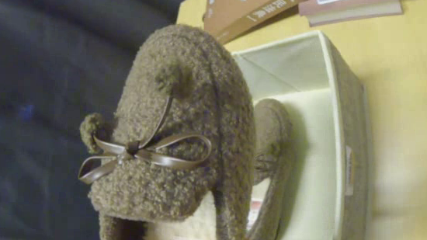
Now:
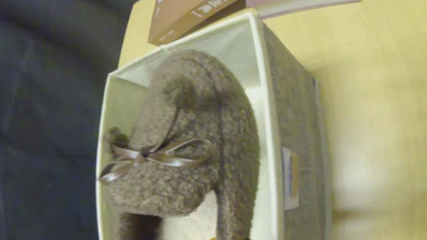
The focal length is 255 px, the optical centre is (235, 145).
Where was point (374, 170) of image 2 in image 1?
[411, 171]
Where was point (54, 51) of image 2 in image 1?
[105, 47]
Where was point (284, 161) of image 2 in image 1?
[346, 156]
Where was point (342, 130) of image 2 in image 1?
[385, 134]
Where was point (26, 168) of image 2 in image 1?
[75, 157]
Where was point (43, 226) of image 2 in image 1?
[88, 213]
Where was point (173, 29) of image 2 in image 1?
[227, 30]
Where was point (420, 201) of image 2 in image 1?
out of view
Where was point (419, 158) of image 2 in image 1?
out of view
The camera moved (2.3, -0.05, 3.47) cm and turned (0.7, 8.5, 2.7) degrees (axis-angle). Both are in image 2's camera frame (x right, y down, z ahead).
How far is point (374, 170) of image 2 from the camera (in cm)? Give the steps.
Same point in image 1: (411, 171)
Lens distortion: too large to triangulate
Depth ≈ 25.6 cm
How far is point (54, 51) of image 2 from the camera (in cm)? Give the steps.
Same point in image 1: (105, 47)
Lens distortion: too large to triangulate
Depth ≈ 58.6 cm
